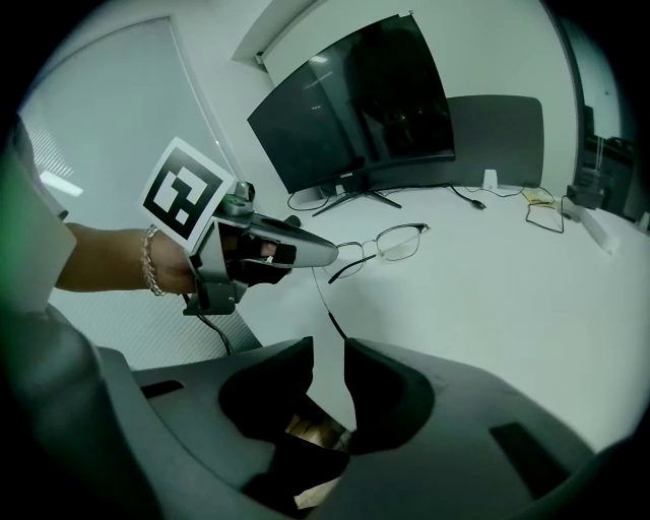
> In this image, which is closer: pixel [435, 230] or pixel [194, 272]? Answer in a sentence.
Between pixel [435, 230] and pixel [194, 272], the lens is nearest to pixel [194, 272].
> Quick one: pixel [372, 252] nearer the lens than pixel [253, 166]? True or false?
True.
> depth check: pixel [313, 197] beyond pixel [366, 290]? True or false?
True.
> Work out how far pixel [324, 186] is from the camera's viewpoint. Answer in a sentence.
Pixel [324, 186] lies at roughly 66.4cm from the camera.
